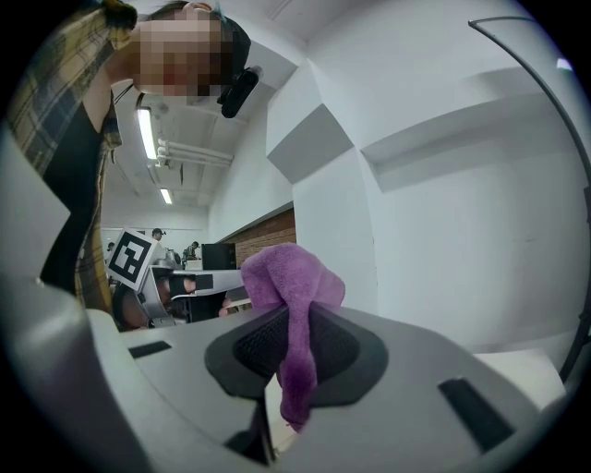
> What's the distance from my viewpoint to pixel column 317, row 285 (m)? No need to be exact.
0.1 meters
> Is pixel column 320, row 256 less than 1 meter away from where the picture was taken?
yes
> What's the camera's distance to pixel column 412, row 258 (m)? No need to be exact.
0.5 meters
> How far off is pixel column 172, row 202 from whoever took this picture (m)? No need to be exact.
3.5 meters
> How far off is pixel column 185, row 142 from whoever took this picture (m)? No need to be exact.
1.9 meters
